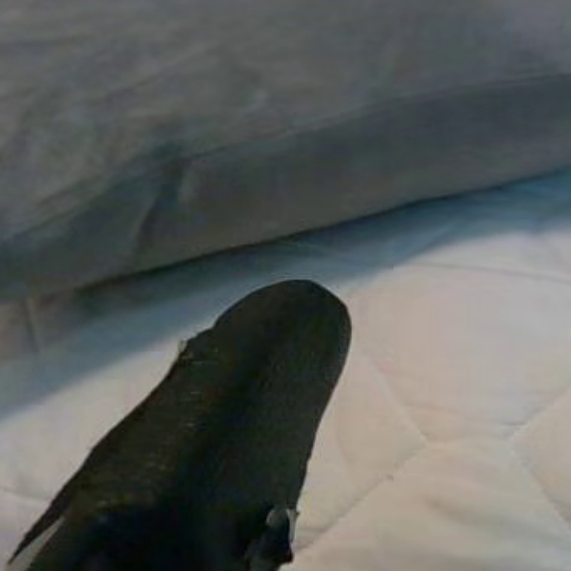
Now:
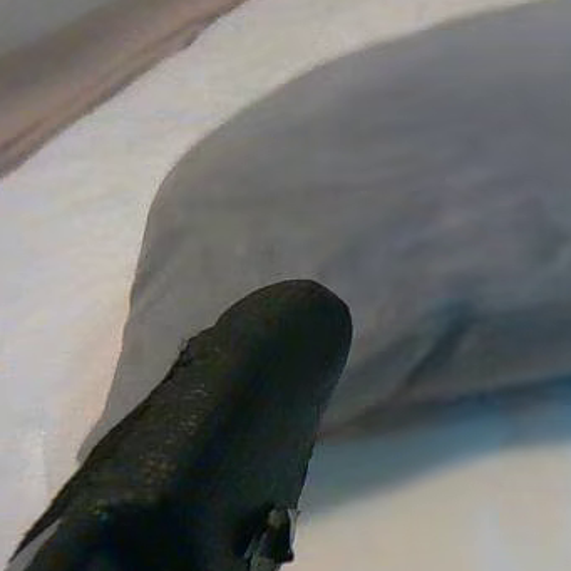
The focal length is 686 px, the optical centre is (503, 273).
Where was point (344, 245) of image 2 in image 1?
[44, 97]
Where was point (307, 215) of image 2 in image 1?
[4, 72]
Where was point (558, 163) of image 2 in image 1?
[243, 11]
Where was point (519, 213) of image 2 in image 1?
[212, 59]
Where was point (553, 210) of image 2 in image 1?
[242, 54]
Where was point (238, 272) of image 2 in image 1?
out of view
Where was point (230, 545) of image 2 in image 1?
on the gripper
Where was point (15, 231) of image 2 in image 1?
out of view
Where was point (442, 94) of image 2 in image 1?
out of view
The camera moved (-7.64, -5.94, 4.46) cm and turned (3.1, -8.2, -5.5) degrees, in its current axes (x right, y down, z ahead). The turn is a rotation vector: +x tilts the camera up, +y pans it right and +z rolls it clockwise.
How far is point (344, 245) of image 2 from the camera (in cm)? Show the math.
Match in image 1: (44, 97)
Lens distortion: small
Corrected for the turn = (44, 97) rotated by (-3.1, 8.2, 5.5) degrees = (194, 113)
Disparity in x = 194 - 344 = -150 px
Pixels from centre = 194 - 503 = -309 px
Depth = (focal length * move right - pixels from centre * move ahead) / disparity = (686 * (-7.64) - (-309) * 4.46) / (-150) = (-5241.04 - (-1378.14)) / (-150) = -3862.9 / (-150) = 25.8 cm
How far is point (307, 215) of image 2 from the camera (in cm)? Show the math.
Match in image 1: (4, 72)
Lens distortion: small
Corrected for the turn = (4, 72) rotated by (-3.1, 8.2, 5.5) degrees = (164, 89)
Disparity in x = 164 - 307 = -143 px
Pixels from centre = 164 - 503 = -339 px
Depth = (focal length * move right - pixels from centre * move ahead) / disparity = (686 * (-7.64) - (-339) * 4.46) / (-143) = (-5241.04 - (-1511.94)) / (-143) = -3729.1 / (-143) = 26.1 cm
